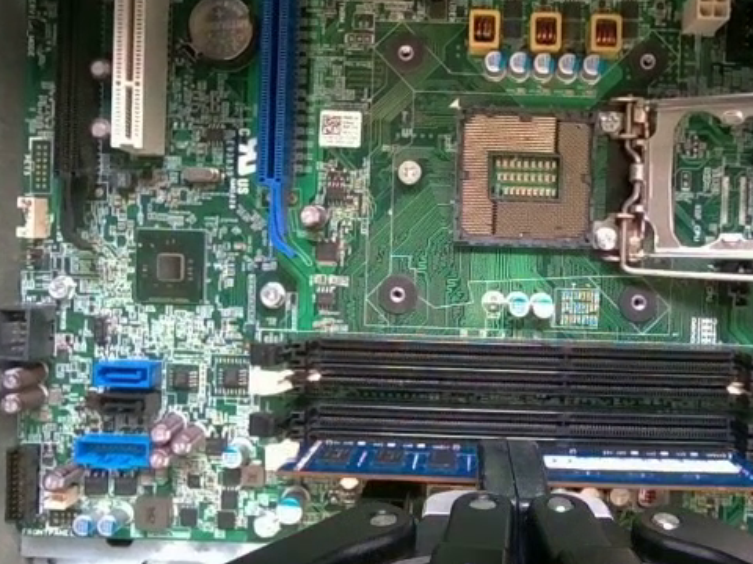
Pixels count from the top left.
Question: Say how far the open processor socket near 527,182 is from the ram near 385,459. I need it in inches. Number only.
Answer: 3.7

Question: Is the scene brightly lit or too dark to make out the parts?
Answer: It is brightly lit, and the parts are easy to make out.

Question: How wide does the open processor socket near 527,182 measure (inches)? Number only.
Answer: 1.6

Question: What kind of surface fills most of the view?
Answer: A green printed circuit board covered in electronic components fills most of the view.

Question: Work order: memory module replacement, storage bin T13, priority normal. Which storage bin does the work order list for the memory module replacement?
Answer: Bin T13

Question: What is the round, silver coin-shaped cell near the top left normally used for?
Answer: Powering the clock and keeping settings

